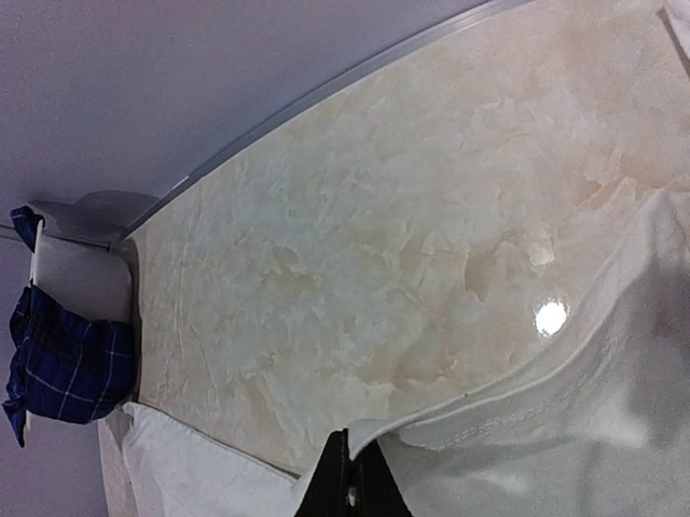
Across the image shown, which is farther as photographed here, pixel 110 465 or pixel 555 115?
pixel 110 465

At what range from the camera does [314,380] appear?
20.8cm

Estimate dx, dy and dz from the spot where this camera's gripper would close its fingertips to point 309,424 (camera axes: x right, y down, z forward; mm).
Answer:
(-23, 48, 112)

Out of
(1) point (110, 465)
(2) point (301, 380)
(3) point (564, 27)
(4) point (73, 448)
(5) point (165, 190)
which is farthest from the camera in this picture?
(4) point (73, 448)

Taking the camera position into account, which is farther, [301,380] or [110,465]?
[110,465]

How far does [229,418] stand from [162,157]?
0.928ft

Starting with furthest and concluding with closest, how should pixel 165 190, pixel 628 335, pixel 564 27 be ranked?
pixel 165 190 → pixel 564 27 → pixel 628 335

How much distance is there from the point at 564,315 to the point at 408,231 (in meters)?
0.087

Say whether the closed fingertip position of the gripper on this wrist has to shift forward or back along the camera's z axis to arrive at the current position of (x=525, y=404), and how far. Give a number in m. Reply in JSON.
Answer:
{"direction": "forward", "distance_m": 0.036}

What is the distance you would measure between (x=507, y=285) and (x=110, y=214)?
1.878 ft

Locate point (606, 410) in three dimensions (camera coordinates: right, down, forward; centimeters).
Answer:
(9.9, 5.9, 10.7)

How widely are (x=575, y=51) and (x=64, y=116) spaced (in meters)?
0.407

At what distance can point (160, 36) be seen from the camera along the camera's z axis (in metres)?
0.203

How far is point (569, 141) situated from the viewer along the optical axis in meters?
0.136

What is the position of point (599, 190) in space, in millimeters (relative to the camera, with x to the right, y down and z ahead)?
(104, -28, 125)

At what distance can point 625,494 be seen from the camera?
9.2cm

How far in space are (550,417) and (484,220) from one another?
0.090 m

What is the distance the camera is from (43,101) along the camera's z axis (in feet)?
0.779

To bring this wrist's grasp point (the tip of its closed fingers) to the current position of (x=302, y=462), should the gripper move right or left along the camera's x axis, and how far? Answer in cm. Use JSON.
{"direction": "left", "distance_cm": 2.9}

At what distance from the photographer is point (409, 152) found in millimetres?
192

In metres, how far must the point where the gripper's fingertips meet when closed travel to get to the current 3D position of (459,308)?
0.088

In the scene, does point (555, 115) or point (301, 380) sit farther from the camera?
point (301, 380)

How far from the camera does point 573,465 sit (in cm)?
11.0

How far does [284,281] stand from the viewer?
241 millimetres

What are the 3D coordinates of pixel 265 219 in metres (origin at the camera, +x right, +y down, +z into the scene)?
(-0.060, -0.028, 0.266)

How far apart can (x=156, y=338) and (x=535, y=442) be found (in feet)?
1.259

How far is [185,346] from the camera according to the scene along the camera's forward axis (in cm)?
32.2
